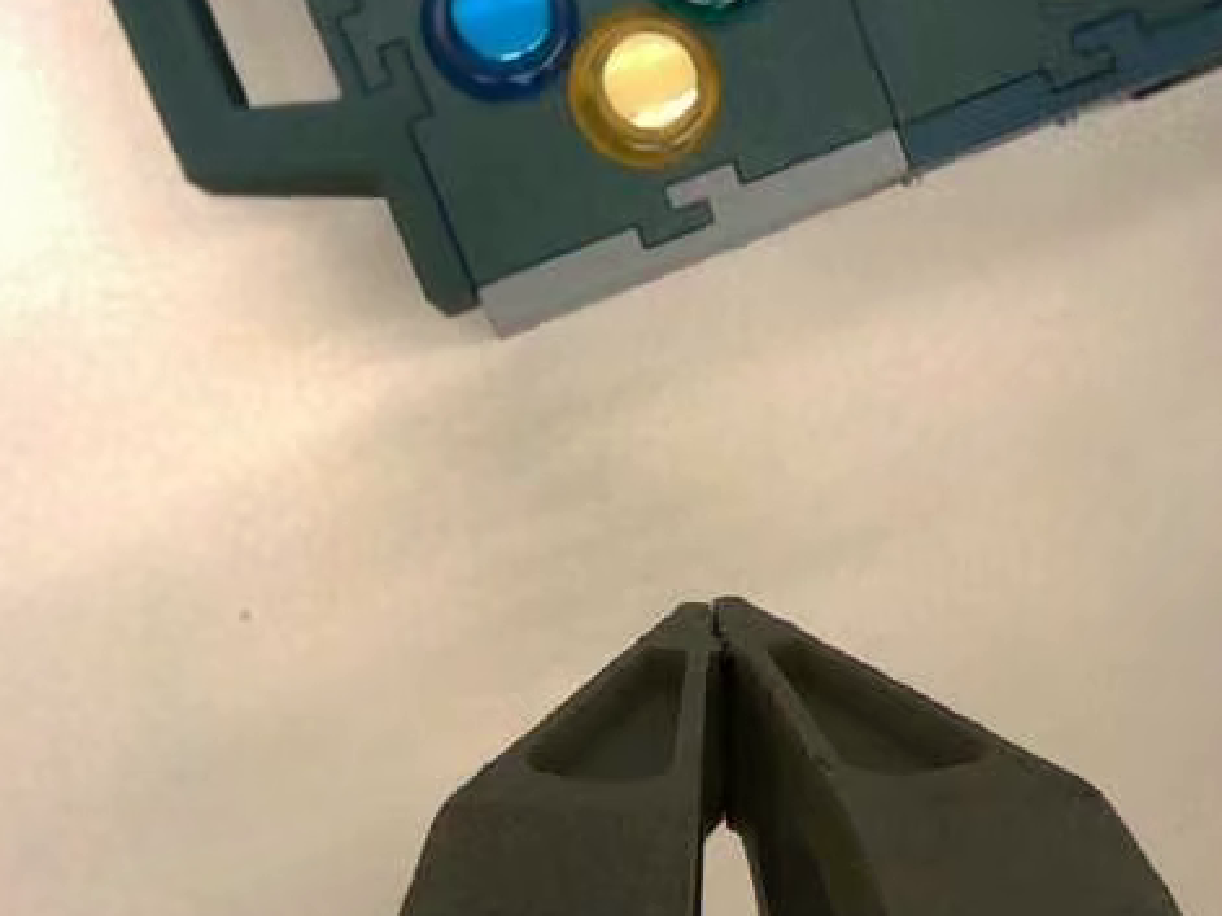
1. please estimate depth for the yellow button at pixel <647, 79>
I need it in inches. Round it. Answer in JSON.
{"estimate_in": 9}
